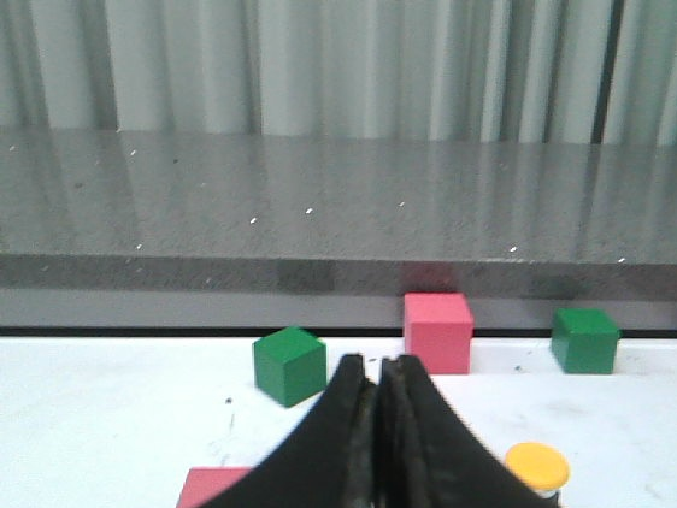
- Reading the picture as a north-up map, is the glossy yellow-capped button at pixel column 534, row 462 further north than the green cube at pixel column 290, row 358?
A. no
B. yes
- A
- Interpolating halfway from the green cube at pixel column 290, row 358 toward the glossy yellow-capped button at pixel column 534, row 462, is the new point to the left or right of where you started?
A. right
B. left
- A
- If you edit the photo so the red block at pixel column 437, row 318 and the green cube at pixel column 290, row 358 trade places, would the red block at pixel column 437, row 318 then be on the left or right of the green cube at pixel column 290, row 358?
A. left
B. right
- A
